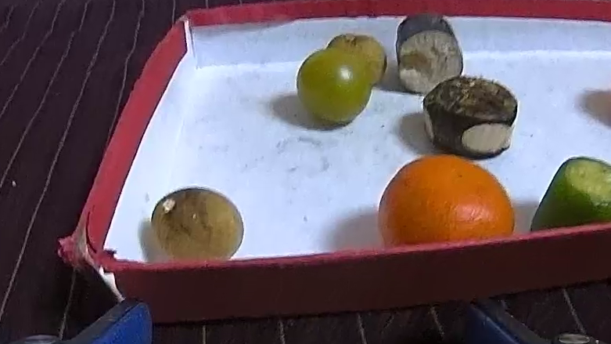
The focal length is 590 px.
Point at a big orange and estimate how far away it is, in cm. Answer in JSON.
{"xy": [441, 198], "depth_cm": 16.8}
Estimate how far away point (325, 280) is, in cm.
16.0
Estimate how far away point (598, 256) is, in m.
0.165
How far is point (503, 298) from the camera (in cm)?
17.8
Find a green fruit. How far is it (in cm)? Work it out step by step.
Location: (333, 81)
Opposite edges: (297, 74), (369, 97)
Apparent size = √((369 − 297)² + (97 − 74)²) = 76 px
Physical size ≈ 3.3 cm
Depth = focal length × physical size / apparent size = 590 × 3.3 / 76 = 25.6 cm
